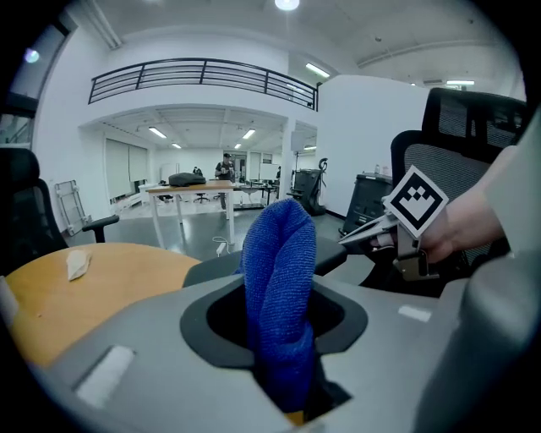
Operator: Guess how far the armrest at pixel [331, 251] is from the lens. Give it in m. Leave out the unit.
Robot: 0.19
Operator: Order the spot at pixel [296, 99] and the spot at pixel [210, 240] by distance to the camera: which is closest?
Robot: spot at pixel [210, 240]
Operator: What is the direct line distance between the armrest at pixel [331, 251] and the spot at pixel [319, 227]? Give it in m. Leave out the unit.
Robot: 2.31
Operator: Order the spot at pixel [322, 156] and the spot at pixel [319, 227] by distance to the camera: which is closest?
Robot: spot at pixel [319, 227]
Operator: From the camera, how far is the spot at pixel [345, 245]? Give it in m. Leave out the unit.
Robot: 0.21
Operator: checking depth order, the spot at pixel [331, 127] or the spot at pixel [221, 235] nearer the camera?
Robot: spot at pixel [221, 235]
